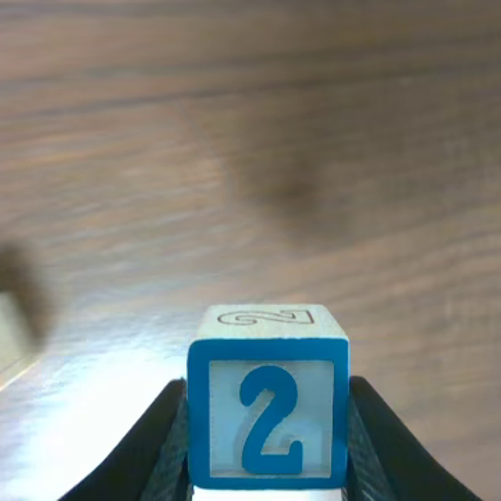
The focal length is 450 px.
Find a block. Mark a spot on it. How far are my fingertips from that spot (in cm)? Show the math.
Where the fingertips would meet: at (259, 414), depth: about 9.5 cm
Block: at (269, 348), depth: about 7.9 cm
Ahead = object depth - fingertip depth = 7.9 - 9.5 = -1.6 cm
Right of the fingertips: about 0.2 cm
Down from the fingertips: about -1.7 cm
Total distance = sqrt(ahead^2 + right^2 + down^2) = sqrt((-1.6)^2 + 0.2^2 + (-1.7)^2) = 2.3 cm
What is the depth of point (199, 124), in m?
0.162
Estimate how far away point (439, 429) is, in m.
0.175
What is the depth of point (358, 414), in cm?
7.7
